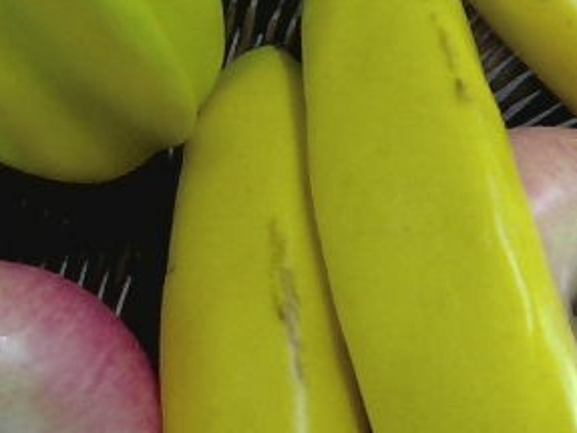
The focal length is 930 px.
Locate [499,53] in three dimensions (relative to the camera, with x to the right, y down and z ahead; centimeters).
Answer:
(5.3, -4.1, 24.6)

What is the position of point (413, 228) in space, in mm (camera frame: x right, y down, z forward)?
(23, 2, 177)

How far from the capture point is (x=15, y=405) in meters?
0.164

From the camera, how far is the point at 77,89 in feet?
0.635

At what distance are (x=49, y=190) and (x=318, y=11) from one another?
83 millimetres

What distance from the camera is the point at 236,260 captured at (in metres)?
0.187

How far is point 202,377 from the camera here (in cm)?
17.7

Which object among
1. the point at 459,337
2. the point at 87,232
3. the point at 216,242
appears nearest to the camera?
the point at 459,337

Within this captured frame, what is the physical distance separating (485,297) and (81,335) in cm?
7.6

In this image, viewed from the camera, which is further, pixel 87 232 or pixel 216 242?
pixel 87 232

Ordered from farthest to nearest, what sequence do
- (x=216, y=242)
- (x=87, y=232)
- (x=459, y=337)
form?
(x=87, y=232)
(x=216, y=242)
(x=459, y=337)

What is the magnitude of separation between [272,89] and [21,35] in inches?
2.30

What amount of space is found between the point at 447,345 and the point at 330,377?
2.3 centimetres

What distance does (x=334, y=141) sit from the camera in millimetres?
192

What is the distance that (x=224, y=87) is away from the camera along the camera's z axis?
219 mm

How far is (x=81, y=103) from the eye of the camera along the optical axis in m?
0.197

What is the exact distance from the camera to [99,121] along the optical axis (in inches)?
7.94

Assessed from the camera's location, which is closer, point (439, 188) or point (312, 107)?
point (439, 188)

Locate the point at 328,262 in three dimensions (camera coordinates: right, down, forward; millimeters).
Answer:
(8, 9, 185)

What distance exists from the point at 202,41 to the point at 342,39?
0.100ft

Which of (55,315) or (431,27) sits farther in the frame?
(431,27)

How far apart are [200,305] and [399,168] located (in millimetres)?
47

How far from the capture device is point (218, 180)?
0.201 metres
